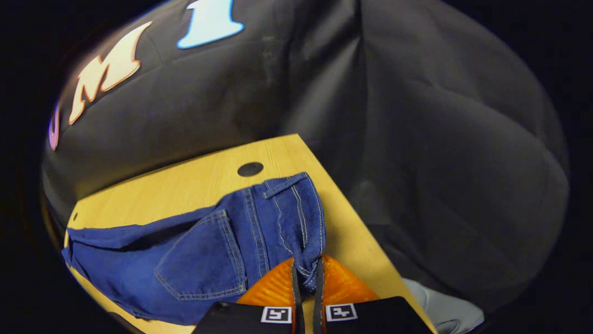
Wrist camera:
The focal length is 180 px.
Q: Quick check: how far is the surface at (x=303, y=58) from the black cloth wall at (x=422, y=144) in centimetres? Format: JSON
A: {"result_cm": 41.4}
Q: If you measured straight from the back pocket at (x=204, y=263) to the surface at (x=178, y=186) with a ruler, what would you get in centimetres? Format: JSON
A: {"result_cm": 25.6}
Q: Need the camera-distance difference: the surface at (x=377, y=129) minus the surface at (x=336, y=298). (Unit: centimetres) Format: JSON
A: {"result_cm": 44.5}
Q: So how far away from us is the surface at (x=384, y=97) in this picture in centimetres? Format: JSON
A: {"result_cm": 44.5}
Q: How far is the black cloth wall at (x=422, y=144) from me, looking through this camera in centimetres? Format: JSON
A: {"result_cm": 39.4}
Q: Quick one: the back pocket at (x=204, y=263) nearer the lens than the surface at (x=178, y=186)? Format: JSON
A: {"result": true}
